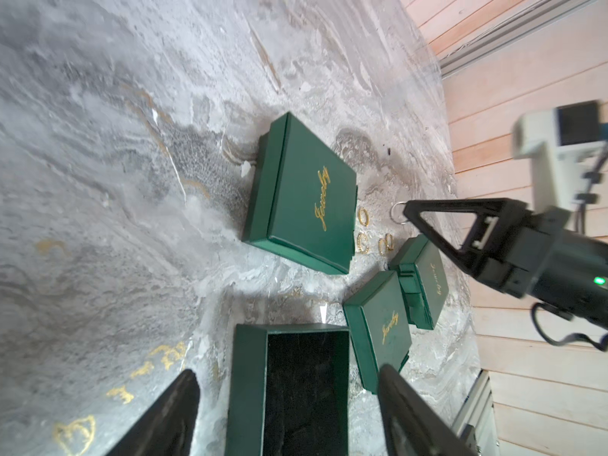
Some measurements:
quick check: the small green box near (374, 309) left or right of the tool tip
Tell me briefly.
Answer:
That's right.
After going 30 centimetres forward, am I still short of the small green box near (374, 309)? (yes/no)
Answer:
no
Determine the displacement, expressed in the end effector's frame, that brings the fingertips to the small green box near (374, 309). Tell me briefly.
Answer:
You'd move 8.2 centimetres right, 8.1 centimetres down and 12.2 centimetres forward.
